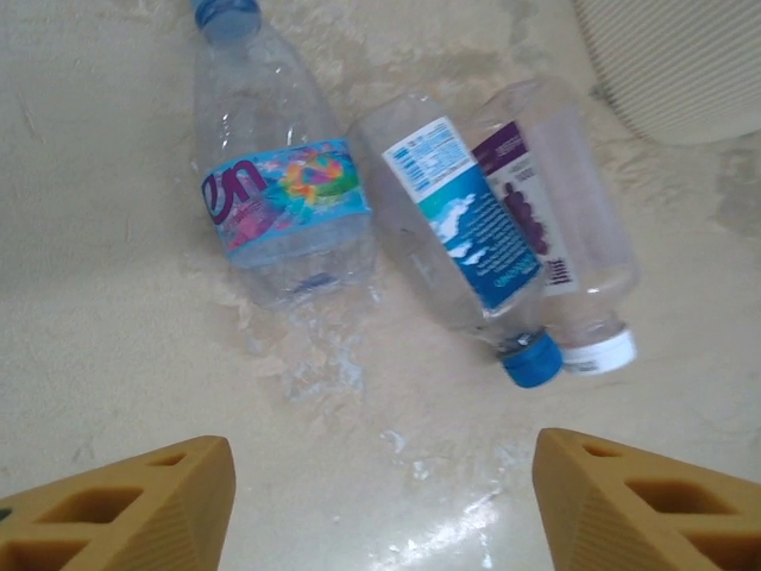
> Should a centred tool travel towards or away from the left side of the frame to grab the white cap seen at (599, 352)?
away from
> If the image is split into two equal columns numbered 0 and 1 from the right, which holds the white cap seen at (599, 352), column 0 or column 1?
column 0
